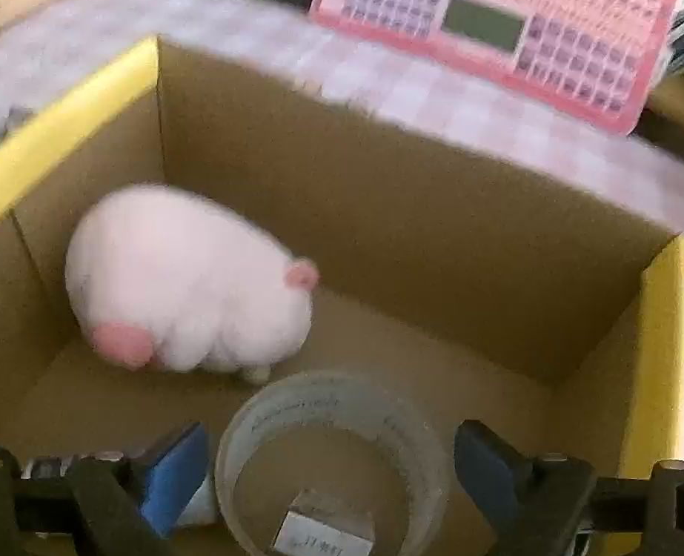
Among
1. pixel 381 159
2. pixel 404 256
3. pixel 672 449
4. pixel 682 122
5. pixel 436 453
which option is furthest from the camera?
pixel 682 122

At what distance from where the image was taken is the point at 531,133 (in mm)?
432

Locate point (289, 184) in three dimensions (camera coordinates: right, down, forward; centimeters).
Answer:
(-2.4, -4.3, 25.4)

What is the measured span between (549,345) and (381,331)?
0.281ft

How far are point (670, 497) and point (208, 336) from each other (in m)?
0.174

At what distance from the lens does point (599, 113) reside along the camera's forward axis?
0.448m

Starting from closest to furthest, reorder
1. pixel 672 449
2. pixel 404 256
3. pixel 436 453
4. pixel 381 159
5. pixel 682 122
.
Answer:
pixel 672 449, pixel 436 453, pixel 381 159, pixel 404 256, pixel 682 122

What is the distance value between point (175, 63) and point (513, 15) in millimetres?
339

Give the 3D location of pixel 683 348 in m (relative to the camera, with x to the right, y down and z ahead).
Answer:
(0.109, 0.021, 0.152)

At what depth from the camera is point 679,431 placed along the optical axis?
0.132m

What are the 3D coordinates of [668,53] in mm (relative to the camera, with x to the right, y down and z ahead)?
(316, -220, 440)

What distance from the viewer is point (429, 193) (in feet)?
0.743

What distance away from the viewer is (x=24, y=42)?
0.452 meters

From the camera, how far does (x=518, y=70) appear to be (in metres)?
0.460

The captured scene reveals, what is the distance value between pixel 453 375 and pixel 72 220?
196 millimetres

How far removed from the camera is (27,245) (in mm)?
202

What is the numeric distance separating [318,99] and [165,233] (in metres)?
0.081

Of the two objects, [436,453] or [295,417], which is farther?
[295,417]

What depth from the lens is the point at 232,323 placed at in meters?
0.216

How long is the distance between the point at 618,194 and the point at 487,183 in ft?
0.816

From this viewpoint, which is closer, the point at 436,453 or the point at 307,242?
the point at 436,453

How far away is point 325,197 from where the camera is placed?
25.1 cm

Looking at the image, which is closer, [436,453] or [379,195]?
[436,453]
